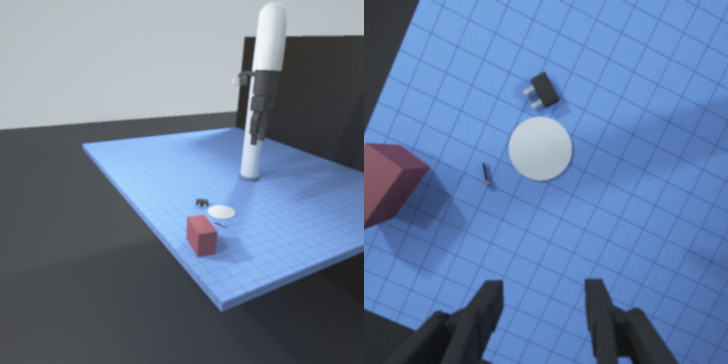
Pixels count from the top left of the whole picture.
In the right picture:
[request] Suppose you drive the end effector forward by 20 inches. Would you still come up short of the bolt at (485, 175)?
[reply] No
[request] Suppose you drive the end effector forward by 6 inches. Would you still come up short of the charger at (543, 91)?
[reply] Yes
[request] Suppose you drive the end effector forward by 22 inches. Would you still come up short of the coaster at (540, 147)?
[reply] No
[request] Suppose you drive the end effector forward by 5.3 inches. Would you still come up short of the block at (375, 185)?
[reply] Yes
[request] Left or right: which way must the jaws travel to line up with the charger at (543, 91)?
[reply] left
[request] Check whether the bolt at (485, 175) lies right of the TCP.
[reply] No
